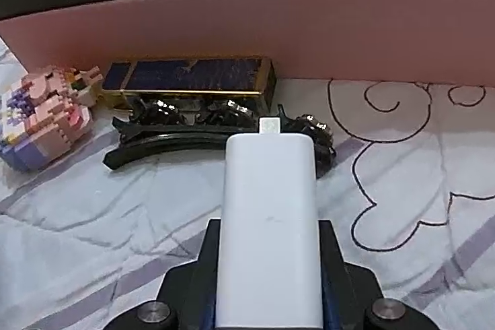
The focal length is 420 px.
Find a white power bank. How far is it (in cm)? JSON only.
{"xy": [268, 302], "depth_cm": 8.1}
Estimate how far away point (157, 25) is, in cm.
16.8
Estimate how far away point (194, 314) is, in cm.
7.6
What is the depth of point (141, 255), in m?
0.140
